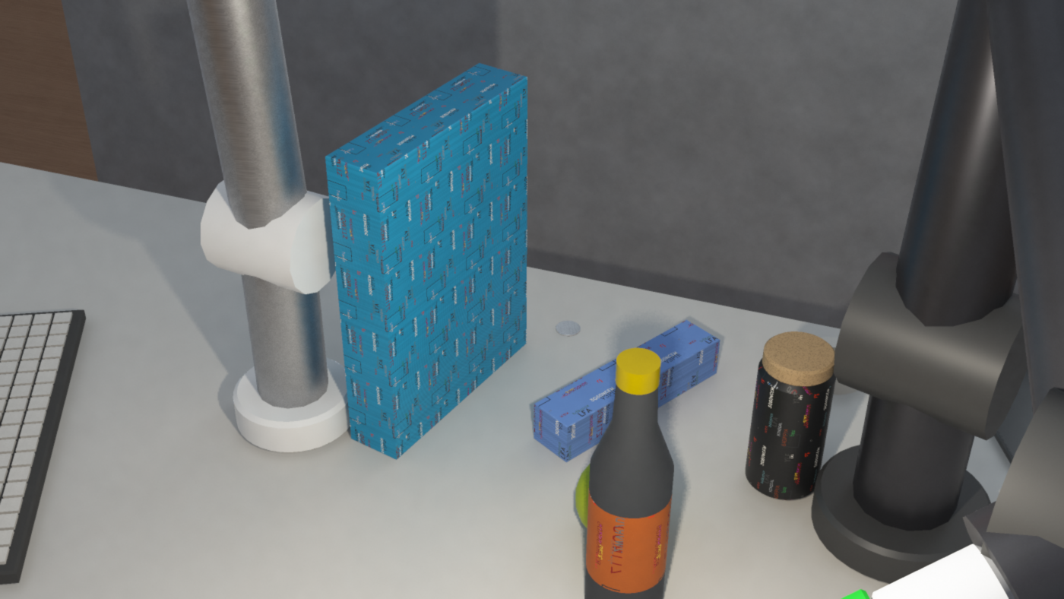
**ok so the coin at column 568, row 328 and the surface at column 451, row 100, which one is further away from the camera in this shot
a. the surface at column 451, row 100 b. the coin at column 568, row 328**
b.

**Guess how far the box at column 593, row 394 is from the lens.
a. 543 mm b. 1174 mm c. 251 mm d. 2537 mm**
b.

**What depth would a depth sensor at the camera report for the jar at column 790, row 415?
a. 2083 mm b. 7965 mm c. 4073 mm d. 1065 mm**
d.

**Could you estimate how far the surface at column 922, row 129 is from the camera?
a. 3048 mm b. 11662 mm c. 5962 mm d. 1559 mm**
d.

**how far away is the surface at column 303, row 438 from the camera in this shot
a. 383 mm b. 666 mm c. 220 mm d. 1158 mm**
d.

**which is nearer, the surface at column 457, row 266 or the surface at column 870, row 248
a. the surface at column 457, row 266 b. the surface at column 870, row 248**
a.

